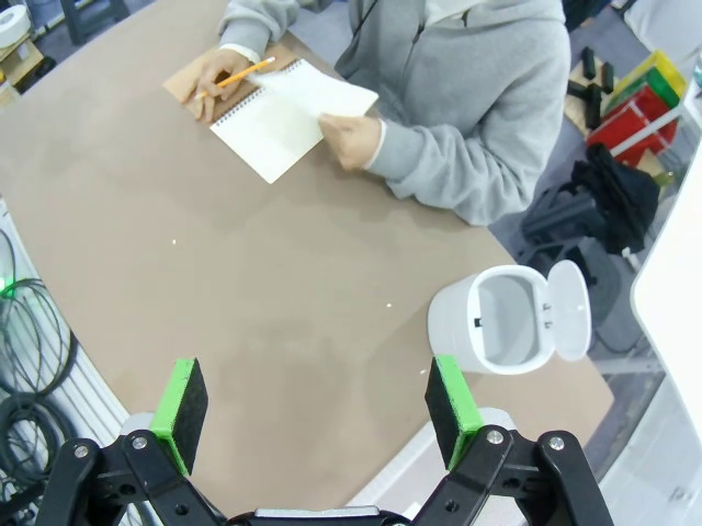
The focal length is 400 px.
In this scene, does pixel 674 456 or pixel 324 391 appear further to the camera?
pixel 674 456

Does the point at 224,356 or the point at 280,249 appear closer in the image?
the point at 224,356

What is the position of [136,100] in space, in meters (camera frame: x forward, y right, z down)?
(0.572, -0.369, -0.294)

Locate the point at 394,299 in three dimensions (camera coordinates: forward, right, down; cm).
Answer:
(57.9, 6.2, 4.1)

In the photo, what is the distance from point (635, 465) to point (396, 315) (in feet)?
5.453

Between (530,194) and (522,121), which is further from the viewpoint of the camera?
(530,194)

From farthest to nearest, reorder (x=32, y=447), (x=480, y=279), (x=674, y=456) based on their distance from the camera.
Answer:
(x=674, y=456)
(x=32, y=447)
(x=480, y=279)

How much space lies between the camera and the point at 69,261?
1.657ft

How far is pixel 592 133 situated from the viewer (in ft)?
5.882

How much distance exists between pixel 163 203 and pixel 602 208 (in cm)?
143.8

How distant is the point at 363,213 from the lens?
59.7 cm

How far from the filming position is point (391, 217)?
60.4 cm

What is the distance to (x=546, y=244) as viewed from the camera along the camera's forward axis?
4.905ft

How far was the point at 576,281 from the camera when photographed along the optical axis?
0.385 metres

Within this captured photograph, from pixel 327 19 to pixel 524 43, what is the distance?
1.595 metres

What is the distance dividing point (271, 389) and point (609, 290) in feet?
4.096

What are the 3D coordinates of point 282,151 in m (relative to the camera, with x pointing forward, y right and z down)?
(0.595, -0.107, -0.186)

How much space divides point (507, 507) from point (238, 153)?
67.7cm

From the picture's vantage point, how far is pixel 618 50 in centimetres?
218.6

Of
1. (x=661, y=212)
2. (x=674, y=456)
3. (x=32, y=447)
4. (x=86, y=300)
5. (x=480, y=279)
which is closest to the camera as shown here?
(x=480, y=279)

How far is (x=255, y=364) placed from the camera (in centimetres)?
52.7

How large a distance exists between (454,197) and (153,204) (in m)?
0.450

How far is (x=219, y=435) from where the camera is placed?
0.499 metres
